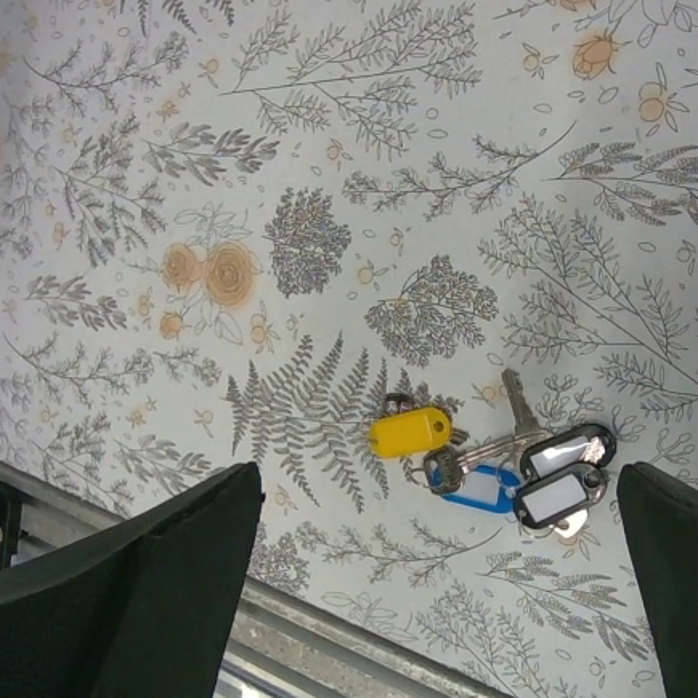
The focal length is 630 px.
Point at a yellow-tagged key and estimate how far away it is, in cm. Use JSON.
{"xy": [414, 432], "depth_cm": 33.3}
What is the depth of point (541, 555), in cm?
31.4
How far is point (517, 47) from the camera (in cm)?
30.4
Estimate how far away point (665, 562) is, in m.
0.119
